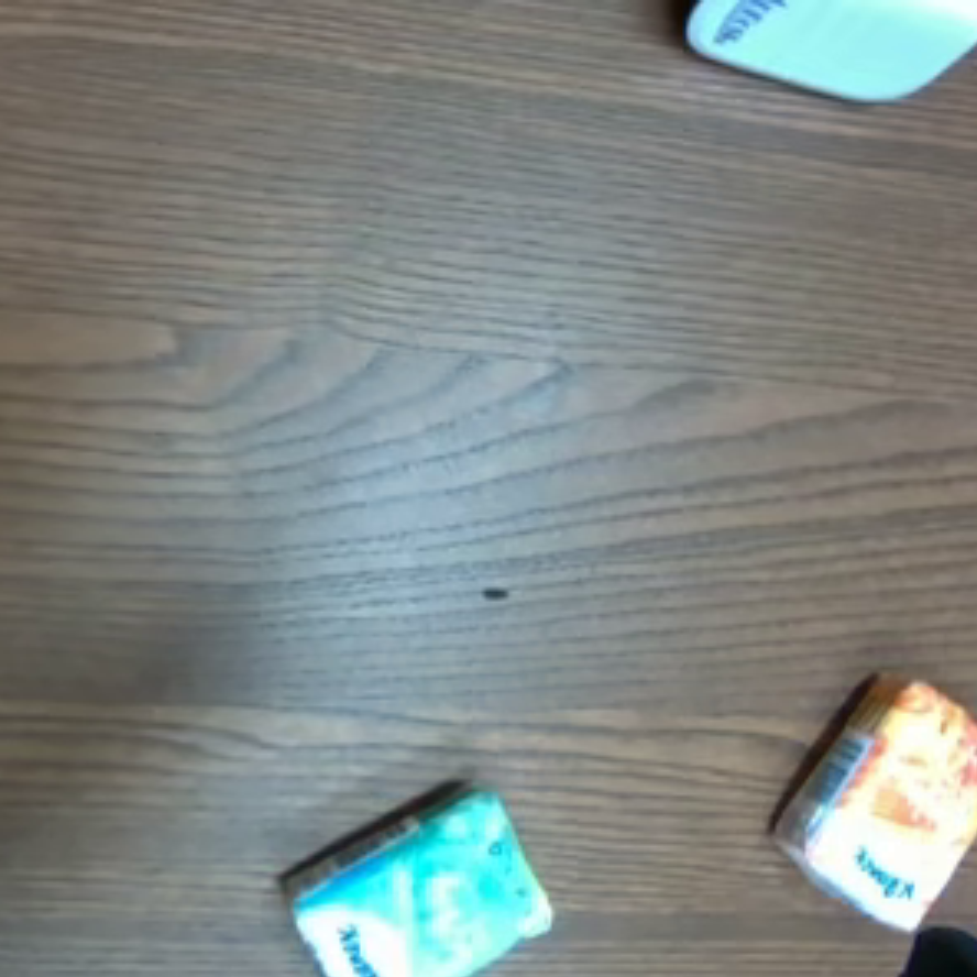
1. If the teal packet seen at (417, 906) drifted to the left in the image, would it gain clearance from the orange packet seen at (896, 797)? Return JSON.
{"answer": "yes"}
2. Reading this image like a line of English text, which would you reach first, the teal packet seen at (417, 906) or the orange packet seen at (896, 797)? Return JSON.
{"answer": "the teal packet"}
